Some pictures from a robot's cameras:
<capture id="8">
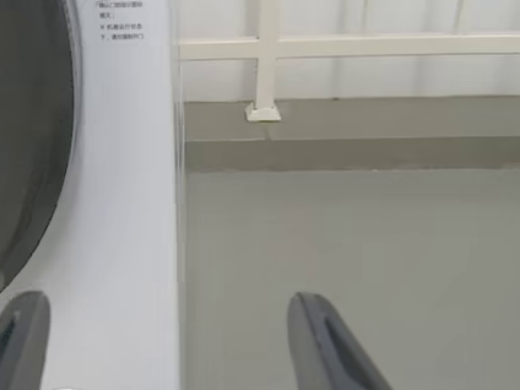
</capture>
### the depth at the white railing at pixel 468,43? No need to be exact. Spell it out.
one hundred twenty-seven centimetres

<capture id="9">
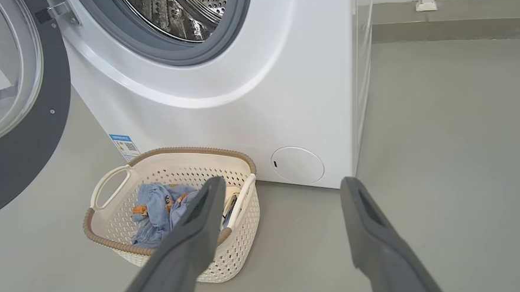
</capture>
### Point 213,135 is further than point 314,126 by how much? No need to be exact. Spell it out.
ten centimetres

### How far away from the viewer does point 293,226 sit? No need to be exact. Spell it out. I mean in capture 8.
one hundred five centimetres

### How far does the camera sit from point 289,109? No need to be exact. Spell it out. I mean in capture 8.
one hundred thirty-five centimetres

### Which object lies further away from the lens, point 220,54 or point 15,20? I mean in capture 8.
point 220,54

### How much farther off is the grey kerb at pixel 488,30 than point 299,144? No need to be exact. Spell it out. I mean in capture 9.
thirty-seven centimetres

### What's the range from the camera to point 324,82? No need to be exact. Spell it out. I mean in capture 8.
one hundred thirty-nine centimetres

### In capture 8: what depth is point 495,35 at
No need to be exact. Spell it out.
one hundred twenty-eight centimetres

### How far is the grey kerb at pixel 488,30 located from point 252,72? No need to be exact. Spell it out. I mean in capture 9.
ninety centimetres

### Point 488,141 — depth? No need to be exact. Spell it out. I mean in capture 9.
fifty-nine centimetres

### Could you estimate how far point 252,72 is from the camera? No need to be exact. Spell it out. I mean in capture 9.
forty-six centimetres

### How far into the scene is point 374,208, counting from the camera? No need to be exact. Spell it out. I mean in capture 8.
one hundred twelve centimetres

